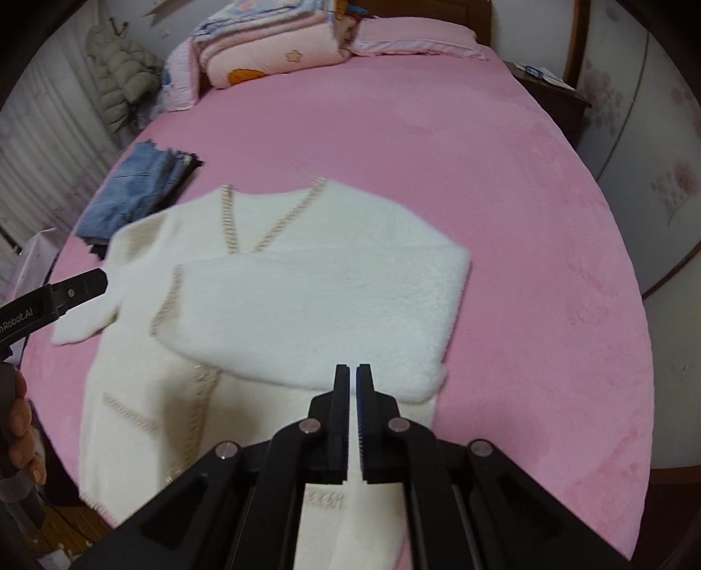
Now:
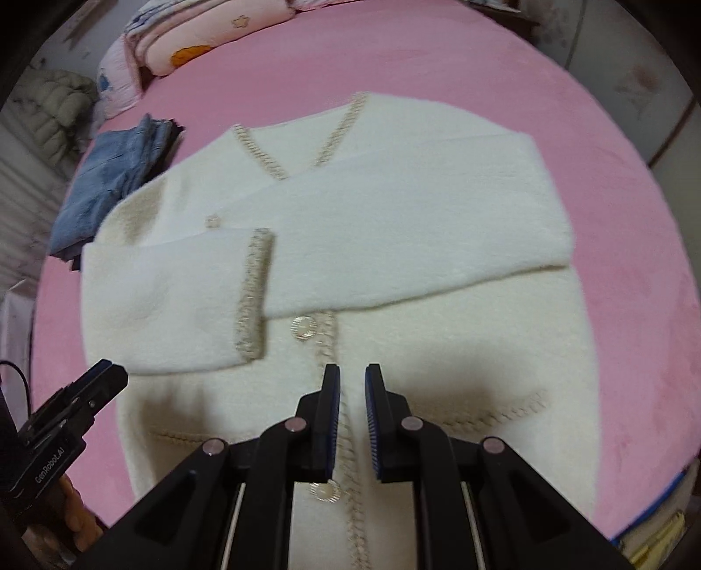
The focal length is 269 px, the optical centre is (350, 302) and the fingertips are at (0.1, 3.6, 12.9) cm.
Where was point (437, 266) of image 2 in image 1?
[293, 365]
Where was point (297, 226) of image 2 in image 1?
[221, 298]
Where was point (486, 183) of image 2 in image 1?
[376, 301]
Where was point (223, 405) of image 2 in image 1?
[147, 399]
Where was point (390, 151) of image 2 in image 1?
[312, 250]
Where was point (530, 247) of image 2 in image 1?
[380, 376]
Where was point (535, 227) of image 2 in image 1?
[397, 358]
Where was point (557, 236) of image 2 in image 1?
[413, 373]
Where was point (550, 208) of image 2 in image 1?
[426, 342]
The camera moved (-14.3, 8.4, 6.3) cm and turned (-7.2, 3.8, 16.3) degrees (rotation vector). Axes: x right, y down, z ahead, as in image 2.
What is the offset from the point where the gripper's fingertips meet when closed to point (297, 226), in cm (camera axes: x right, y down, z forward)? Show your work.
Match in image 1: (221, 298)
Lens distortion: too large to triangulate
Depth by eye ≈ 26.2 cm
Right of the camera ≈ -5.4 cm
Down from the camera ≈ -7.7 cm
From the fingertips = (right, down, depth) - fingertips = (-5.4, -7.7, 26.2) - (0.1, 3.6, 12.9) = (-5.5, -11.3, 13.3) cm
Is that point where the fingertips would close? no
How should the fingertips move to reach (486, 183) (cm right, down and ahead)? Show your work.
Match in image 1: (376, 301)
Lens distortion: too large to triangulate
Depth by eye ≈ 23.9 cm
Right of the camera ≈ 14.4 cm
Down from the camera ≈ -12.6 cm
From the fingertips = (right, down, depth) - fingertips = (14.4, -12.6, 23.9) - (0.1, 3.6, 12.9) = (14.3, -16.2, 11.0) cm
Is that point where the fingertips would close? no
